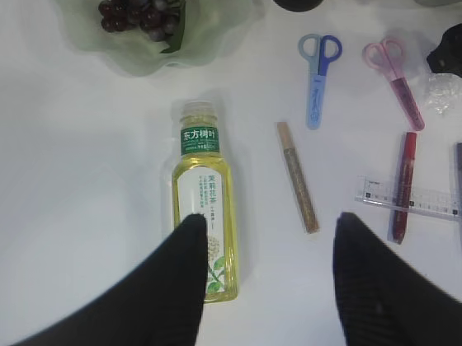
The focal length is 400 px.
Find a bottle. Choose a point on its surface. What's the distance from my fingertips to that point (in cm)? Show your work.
Where the fingertips would meet: pixel (272, 241), depth: about 12.0 cm
Bottle: pixel (202, 184), depth: about 39.6 cm
Ahead = object depth - fingertip depth = 39.6 - 12.0 = 27.6 cm
Right of the fingertips: about -6.3 cm
Down from the fingertips: about 1.8 cm
Distance = sqrt(ahead^2 + right^2 + down^2) = sqrt(27.6^2 + (-6.3)^2 + 1.8^2) = 28.4 cm
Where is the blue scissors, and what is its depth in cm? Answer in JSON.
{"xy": [319, 62], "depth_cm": 49.5}
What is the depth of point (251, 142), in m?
0.473
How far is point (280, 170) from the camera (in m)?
0.467
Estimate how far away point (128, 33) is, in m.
0.484
